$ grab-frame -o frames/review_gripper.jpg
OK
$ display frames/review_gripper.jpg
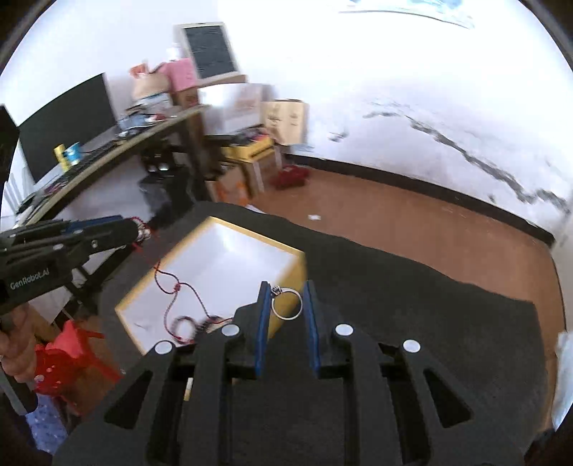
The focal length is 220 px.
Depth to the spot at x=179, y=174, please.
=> 108 cm
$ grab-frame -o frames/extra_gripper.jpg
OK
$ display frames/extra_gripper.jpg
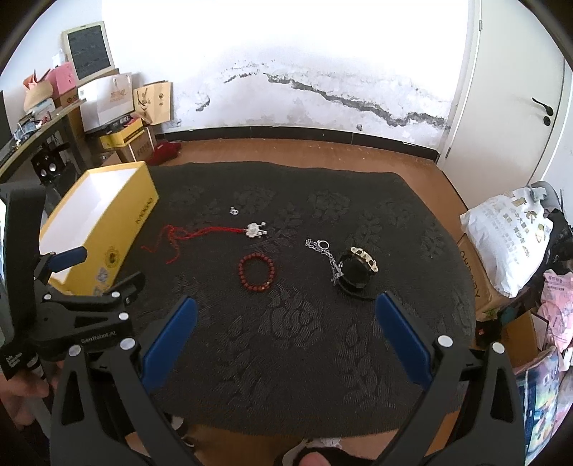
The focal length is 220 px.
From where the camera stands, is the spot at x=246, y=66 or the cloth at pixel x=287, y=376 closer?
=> the cloth at pixel x=287, y=376
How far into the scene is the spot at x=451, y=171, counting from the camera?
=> 132 cm
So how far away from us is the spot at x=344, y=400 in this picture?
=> 21 cm
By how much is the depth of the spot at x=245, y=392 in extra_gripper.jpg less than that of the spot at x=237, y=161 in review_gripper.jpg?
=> 116 cm
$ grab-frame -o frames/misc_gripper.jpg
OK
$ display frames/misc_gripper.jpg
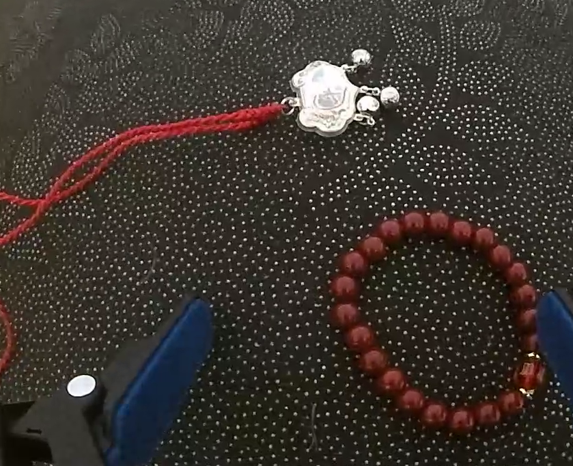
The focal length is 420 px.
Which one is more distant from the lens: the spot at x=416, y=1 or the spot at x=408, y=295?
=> the spot at x=416, y=1
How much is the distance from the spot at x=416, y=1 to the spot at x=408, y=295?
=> 13 cm
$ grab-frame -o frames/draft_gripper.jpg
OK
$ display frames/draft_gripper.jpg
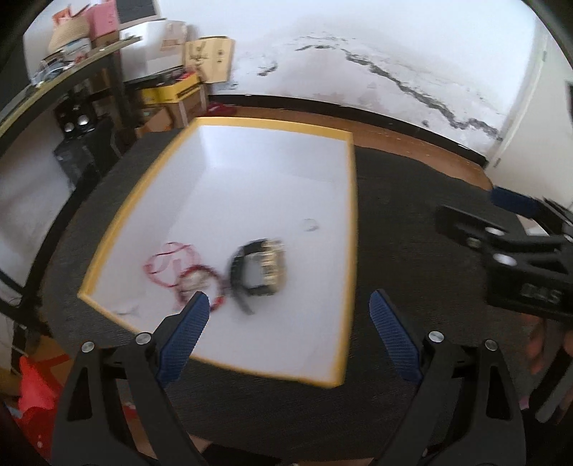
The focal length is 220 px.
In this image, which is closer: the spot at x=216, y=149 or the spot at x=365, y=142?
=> the spot at x=216, y=149
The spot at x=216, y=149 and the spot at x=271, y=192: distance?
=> 12 cm
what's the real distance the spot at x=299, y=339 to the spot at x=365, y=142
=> 135 cm
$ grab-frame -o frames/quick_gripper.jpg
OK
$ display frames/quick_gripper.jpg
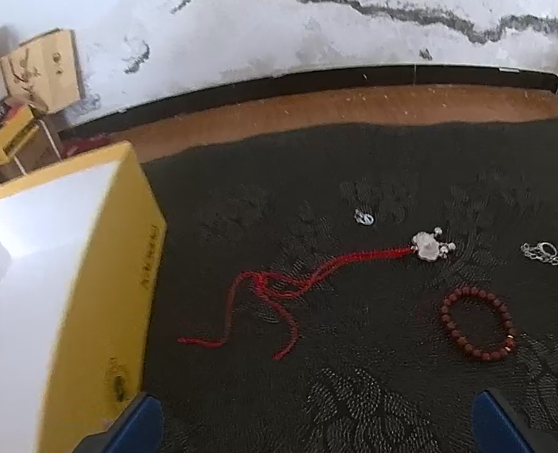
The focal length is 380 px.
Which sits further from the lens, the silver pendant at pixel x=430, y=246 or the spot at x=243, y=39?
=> the spot at x=243, y=39
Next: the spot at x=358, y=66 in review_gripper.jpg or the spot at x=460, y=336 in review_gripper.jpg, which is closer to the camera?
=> the spot at x=460, y=336 in review_gripper.jpg
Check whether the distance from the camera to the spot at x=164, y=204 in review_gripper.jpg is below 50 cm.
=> no
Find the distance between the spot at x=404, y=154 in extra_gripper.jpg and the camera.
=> 155 cm
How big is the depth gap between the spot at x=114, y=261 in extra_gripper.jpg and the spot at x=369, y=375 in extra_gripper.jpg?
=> 8 cm
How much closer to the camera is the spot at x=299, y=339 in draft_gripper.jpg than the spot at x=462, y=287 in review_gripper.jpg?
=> 14 cm
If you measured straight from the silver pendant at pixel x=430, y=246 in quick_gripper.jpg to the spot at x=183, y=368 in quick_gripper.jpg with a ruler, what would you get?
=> 23 cm
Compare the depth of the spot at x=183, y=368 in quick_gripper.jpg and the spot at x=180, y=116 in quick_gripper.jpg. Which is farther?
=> the spot at x=180, y=116 in quick_gripper.jpg
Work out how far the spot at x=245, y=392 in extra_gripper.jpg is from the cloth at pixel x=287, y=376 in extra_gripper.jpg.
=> 6 cm
